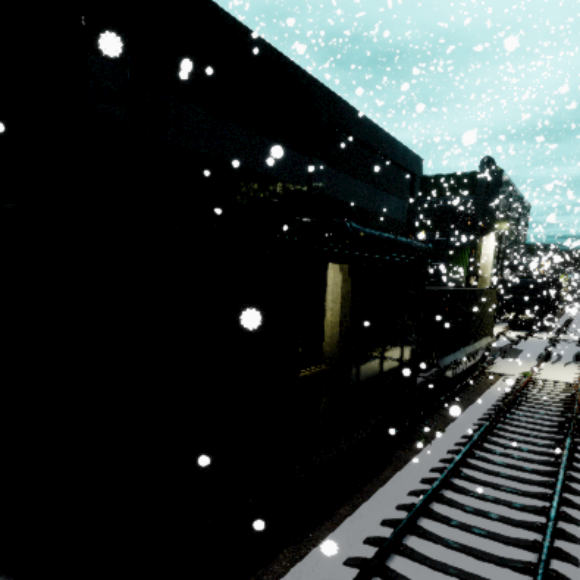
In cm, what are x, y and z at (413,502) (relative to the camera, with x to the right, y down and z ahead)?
(238, 413, 864)

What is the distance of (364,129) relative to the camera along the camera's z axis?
2077 cm

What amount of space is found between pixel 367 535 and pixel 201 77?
1141 centimetres

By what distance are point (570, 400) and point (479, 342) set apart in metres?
4.66

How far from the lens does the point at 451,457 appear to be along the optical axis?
37.0ft

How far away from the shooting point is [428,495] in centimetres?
877

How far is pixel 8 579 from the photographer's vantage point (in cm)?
392

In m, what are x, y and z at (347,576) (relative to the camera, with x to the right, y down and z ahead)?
(0.86, 4.30, 6.50)

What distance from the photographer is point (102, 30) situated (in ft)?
32.9

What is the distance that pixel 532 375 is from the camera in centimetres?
2322

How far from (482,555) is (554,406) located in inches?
481

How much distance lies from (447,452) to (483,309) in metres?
12.3

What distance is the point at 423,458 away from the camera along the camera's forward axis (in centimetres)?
1174

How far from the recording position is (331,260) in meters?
7.99

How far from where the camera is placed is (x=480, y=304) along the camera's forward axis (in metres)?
22.0

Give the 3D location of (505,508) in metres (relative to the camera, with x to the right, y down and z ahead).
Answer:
(4.31, 4.41, 9.03)

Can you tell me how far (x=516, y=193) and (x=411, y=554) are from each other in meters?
57.6
